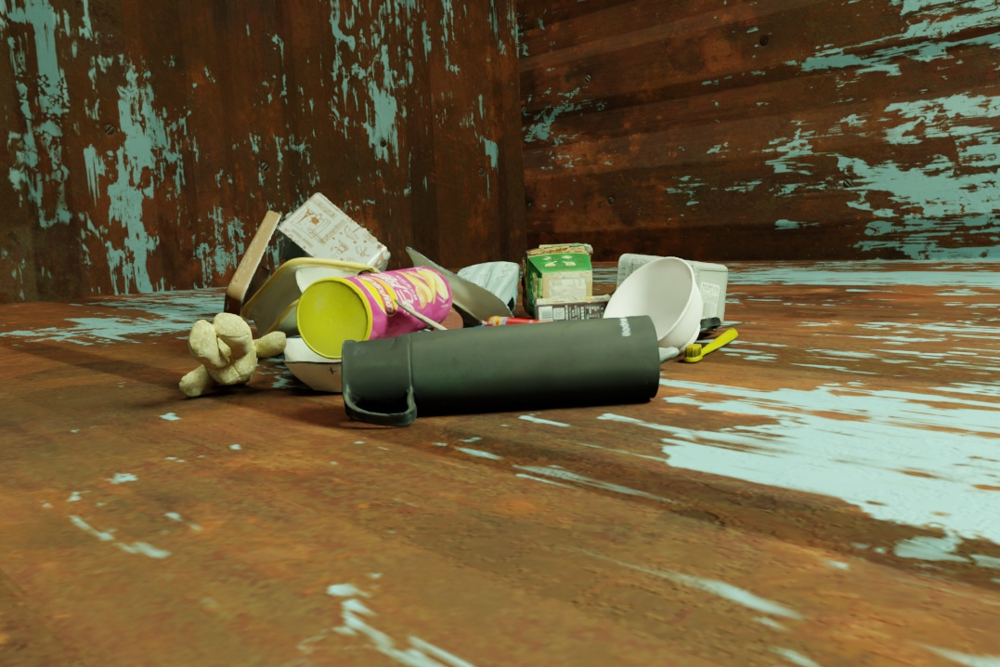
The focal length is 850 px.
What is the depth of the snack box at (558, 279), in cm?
132.9
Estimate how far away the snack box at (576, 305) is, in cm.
116.6
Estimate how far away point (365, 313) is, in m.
0.795
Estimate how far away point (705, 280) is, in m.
1.032
